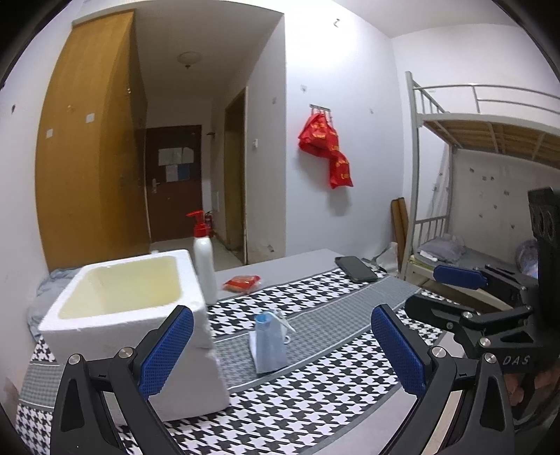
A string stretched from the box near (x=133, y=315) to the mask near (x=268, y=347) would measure 0.184 m.
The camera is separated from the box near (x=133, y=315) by 0.137 m.
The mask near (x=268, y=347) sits 0.267 m from the camera.
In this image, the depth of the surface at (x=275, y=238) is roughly 1.742 m.
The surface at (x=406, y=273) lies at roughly 1.405 m from the camera.
